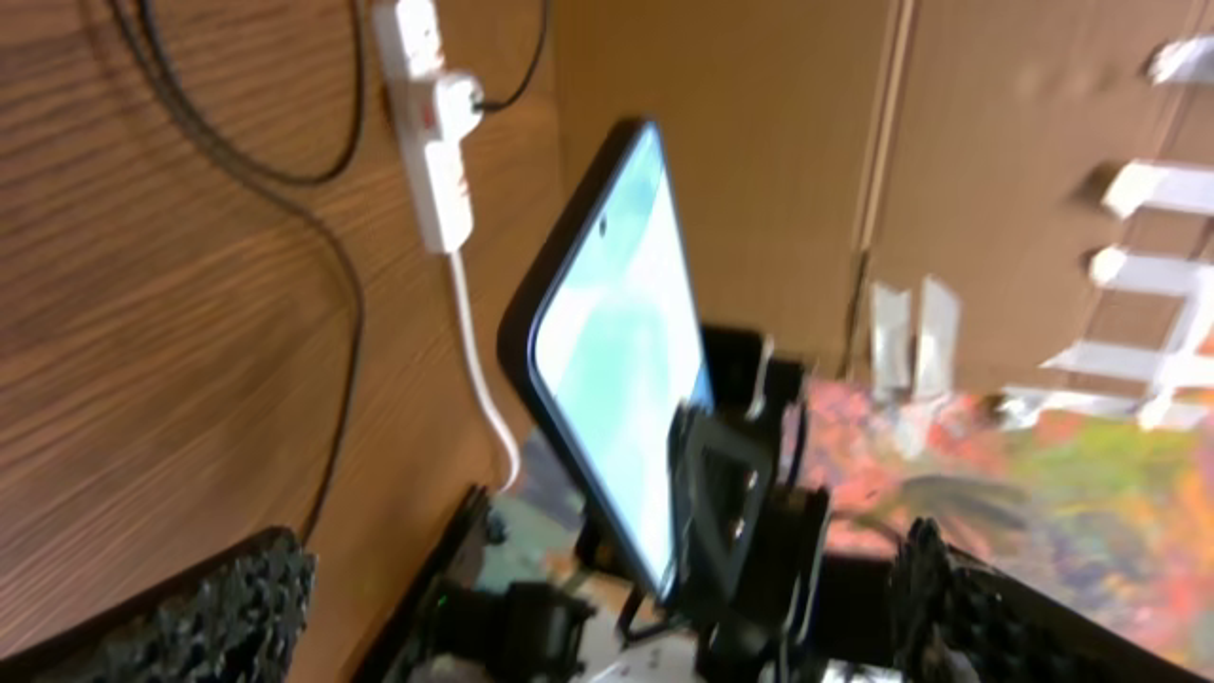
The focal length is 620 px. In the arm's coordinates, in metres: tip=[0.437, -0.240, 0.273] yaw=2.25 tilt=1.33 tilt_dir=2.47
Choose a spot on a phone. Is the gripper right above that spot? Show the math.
Phone: at (600, 344)
Spot straight below the gripper: left of the image
Gap right in the image ≈ 0.052 m
Gap up in the image ≈ 0.021 m
Image right, in the arm's axes = (cos(yaw), sin(yaw)) = (cos(2.25), sin(2.25)) = (-0.628, 0.778)
Image up, in the arm's axes = (-sin(yaw), cos(yaw)) = (-0.778, -0.628)
Move = gap right * image right + gap up * image up = 0.052 * (-0.628, 0.778) + 0.021 * (-0.778, -0.628) = (-0.049, 0.027) m
Goal = tip + move = (0.437, -0.240) + (-0.049, 0.027) = (0.388, -0.213) m
Distance to move = sqrt((-0.049)^2 + 0.027^2) = 0.056 m
Lined up (within 0.02 m)? 0.056 >= 0.02, so no
